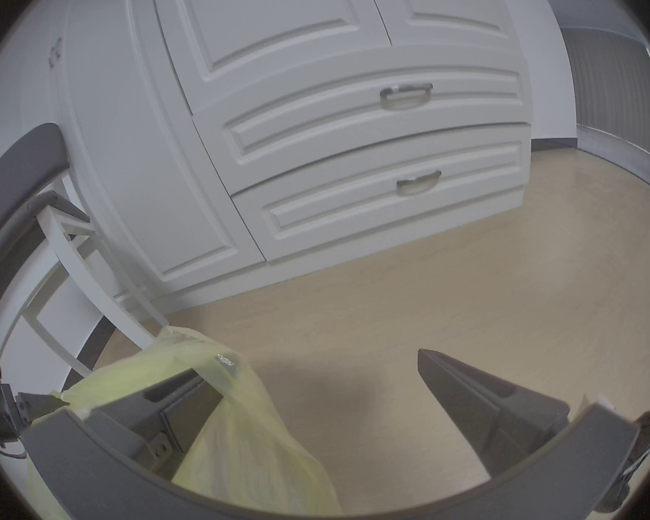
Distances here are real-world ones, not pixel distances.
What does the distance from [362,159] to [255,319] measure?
1.409ft

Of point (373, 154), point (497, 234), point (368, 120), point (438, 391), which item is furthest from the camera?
point (497, 234)

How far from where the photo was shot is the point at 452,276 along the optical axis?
0.355 meters

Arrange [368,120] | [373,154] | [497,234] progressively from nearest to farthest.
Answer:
[368,120]
[373,154]
[497,234]

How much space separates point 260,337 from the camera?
391 millimetres

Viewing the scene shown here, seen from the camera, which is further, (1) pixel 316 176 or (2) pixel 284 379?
(1) pixel 316 176

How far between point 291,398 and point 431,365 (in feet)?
0.912

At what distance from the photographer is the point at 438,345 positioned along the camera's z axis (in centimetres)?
26.1

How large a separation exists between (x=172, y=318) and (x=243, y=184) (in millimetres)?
552

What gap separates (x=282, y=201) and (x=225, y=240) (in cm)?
17.1

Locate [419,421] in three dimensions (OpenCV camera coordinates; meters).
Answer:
(0.122, 0.208, 0.188)

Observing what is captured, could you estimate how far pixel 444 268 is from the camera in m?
0.380

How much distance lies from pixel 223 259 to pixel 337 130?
394 millimetres

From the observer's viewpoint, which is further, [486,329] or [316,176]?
[316,176]

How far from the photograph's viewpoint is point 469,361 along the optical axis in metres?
0.222

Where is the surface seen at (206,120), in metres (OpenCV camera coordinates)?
(-0.223, -0.262, 0.277)

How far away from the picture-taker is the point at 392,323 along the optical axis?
324 mm

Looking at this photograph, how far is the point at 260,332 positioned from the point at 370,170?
1.376 ft

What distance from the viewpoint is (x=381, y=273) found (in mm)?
433

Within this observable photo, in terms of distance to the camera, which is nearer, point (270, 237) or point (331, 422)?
point (331, 422)

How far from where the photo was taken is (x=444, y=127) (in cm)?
30.8

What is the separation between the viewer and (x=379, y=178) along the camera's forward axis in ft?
1.238

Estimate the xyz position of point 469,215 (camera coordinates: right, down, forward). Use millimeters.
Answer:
(398, -121, 448)
